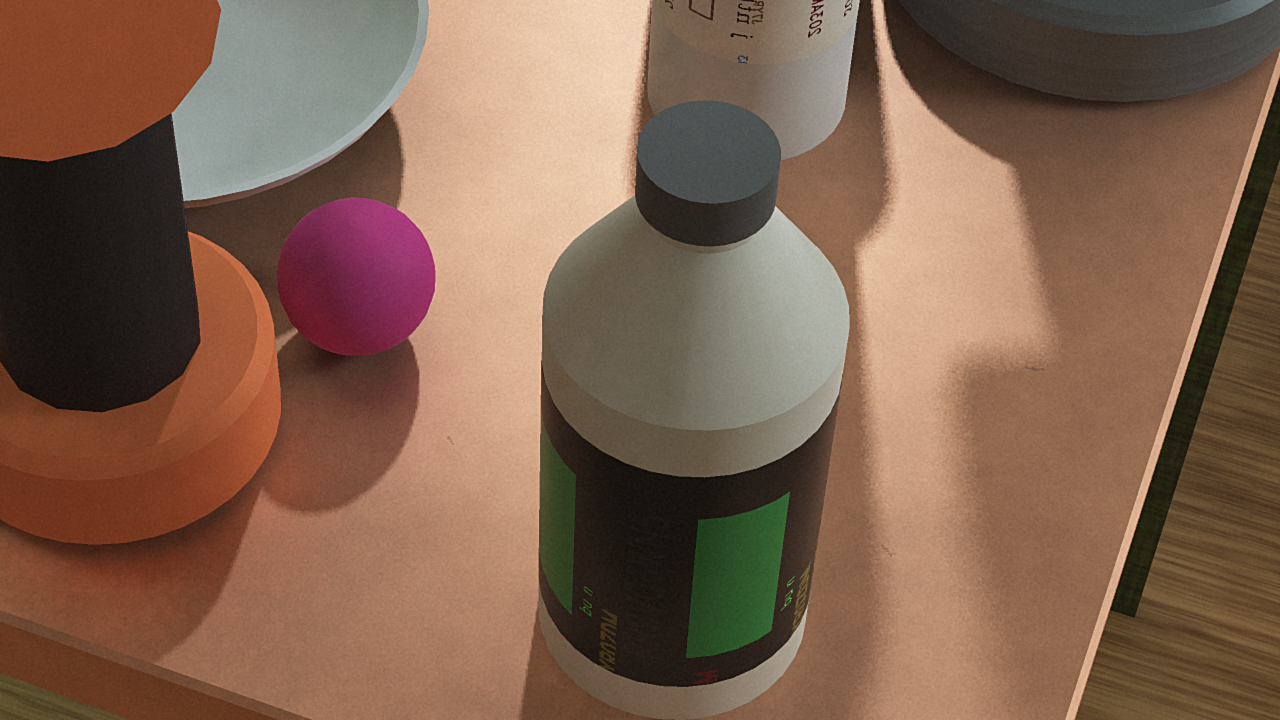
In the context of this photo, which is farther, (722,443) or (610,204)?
(610,204)

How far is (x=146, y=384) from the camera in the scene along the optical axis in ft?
2.175

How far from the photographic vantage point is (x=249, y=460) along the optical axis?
686 mm

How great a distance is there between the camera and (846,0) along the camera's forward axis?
0.745 metres

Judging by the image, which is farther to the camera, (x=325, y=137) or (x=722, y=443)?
(x=325, y=137)

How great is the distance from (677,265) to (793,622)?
129 millimetres

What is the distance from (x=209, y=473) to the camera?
0.672 metres

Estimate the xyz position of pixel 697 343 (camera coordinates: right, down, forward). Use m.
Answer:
(0.012, -0.004, 0.559)

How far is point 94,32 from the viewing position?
557 mm

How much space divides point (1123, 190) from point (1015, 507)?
125 millimetres

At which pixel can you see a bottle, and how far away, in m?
(687, 425), 0.565 m

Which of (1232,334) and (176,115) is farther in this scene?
(1232,334)

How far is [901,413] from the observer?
2.358 ft

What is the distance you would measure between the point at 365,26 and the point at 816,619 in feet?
0.786

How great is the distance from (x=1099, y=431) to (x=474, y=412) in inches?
6.68

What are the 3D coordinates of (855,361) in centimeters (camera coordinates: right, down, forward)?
(6.0, 0.0, 73.0)

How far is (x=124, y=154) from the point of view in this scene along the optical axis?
0.605 m

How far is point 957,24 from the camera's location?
797 mm
